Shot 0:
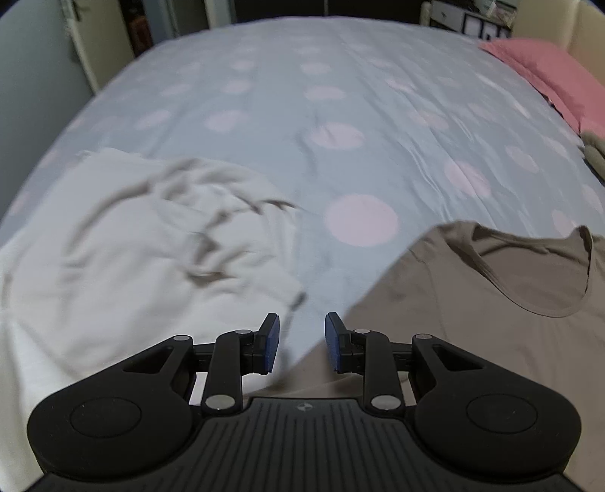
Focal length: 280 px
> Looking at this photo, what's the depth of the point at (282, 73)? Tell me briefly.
Roughly 20.0 inches from the viewpoint.
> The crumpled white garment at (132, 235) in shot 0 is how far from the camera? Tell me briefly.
Maybe 8.6 inches.
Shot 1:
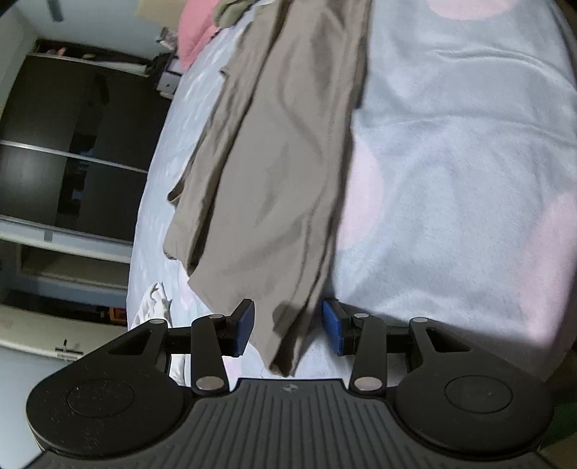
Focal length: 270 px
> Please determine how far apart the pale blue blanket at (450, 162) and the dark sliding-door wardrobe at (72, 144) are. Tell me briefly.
About 106.9 inches, straight-line.
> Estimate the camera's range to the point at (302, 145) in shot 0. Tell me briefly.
Close to 13.8 inches.
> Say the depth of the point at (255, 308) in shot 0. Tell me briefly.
It's 8.3 inches away.
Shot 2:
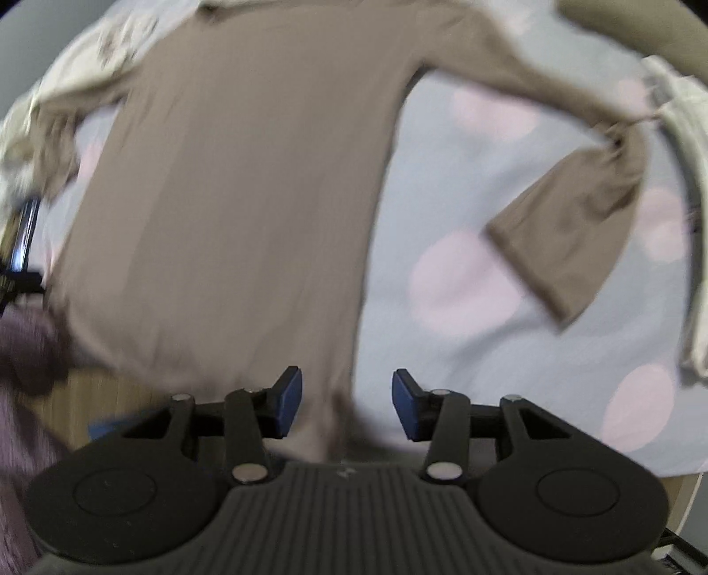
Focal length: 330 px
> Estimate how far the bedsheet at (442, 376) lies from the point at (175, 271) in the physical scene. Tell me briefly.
Looks like 9.1 inches.
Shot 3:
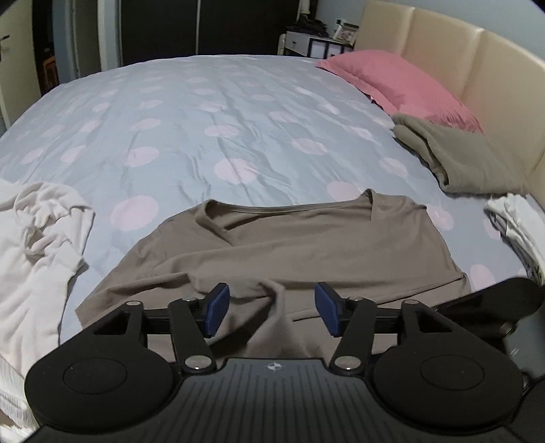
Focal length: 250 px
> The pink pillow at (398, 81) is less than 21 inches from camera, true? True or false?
False
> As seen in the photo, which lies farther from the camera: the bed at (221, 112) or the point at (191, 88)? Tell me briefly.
I'd go with the point at (191, 88).
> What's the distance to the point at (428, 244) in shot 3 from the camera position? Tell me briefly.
The camera is 12.8 inches from the point at (428, 244) in shot 3.
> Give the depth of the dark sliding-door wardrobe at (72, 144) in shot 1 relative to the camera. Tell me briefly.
67.3 inches, roughly.
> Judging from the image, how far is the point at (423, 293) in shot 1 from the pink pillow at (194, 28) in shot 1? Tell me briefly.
Estimated: 50.3 inches.
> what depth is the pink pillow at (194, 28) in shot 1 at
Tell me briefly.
Roughly 32.8 inches from the viewpoint.
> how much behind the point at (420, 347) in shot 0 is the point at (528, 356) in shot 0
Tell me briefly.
Estimated 3.7 inches.
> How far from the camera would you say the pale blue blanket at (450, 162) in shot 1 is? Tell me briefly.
3.6 inches from the camera.
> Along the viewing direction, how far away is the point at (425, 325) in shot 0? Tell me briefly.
The camera is 8.0 inches from the point at (425, 325) in shot 0.
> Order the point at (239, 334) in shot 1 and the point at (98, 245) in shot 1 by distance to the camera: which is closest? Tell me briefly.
Should be the point at (239, 334) in shot 1.
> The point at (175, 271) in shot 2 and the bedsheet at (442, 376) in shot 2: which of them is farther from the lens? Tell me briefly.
The farther one is the point at (175, 271) in shot 2.
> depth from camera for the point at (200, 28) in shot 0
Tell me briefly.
Somewhere near 88.5 inches.
